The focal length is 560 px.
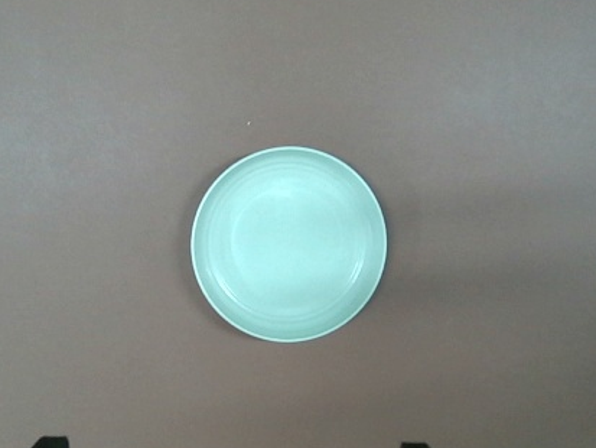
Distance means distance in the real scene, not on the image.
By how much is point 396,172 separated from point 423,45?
116 mm

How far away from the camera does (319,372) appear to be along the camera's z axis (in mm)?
551

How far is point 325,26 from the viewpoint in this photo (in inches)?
20.53

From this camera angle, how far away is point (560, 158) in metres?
0.540

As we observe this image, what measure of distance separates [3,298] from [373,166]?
37.9 cm

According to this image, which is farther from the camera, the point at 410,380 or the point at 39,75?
the point at 410,380

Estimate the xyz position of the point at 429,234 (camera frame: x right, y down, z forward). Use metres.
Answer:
(0.125, 0.011, 0.543)

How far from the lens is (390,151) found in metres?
0.535

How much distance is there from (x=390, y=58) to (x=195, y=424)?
399 millimetres

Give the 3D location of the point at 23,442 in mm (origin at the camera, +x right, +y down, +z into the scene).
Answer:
(-293, 233, 567)

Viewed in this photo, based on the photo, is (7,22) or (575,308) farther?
(575,308)

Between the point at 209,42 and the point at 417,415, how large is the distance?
411mm

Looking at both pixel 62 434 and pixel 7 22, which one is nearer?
pixel 7 22

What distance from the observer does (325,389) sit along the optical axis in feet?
1.811

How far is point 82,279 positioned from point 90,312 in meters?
0.034

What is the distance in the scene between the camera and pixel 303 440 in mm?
555

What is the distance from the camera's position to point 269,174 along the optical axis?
1.730 feet

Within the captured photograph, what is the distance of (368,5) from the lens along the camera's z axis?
20.53 inches

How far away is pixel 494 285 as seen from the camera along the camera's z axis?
549mm

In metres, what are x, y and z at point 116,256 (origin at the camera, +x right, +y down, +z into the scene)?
(-0.175, 0.031, 0.530)

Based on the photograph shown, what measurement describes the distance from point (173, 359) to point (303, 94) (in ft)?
0.929
